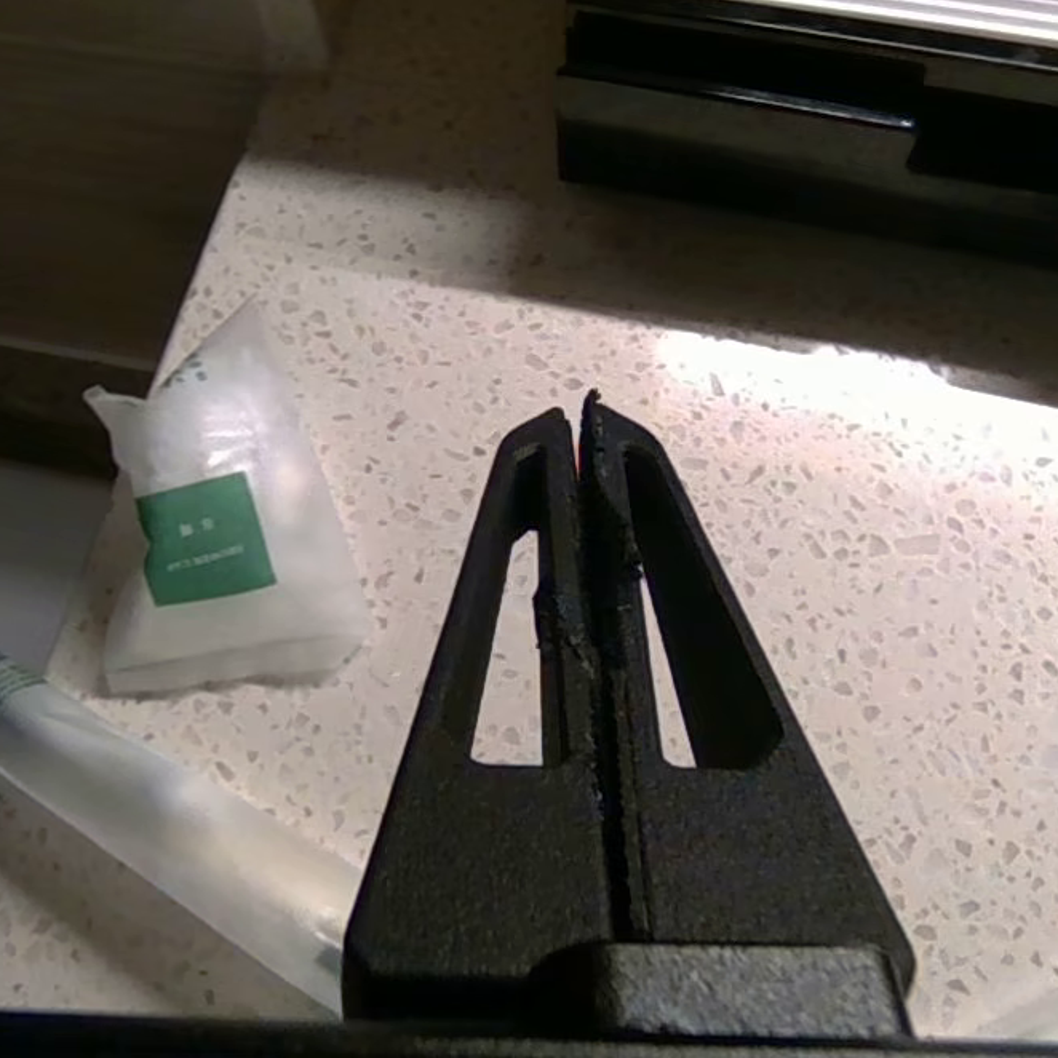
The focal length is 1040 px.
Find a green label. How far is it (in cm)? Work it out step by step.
Location: (202, 525)
Endpoints: (146, 556), (261, 527)
Span in pixels = sqrt((261 - 146)**2 + (556 - 527)**2) = 119 px
Real span ~ 2.7 cm
Depth = focal length * real span / span in pixels = 1040 * 2.7 / 119 = 23.6 cm
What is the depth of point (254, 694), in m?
0.26
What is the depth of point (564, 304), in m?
0.29
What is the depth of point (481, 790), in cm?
8.0
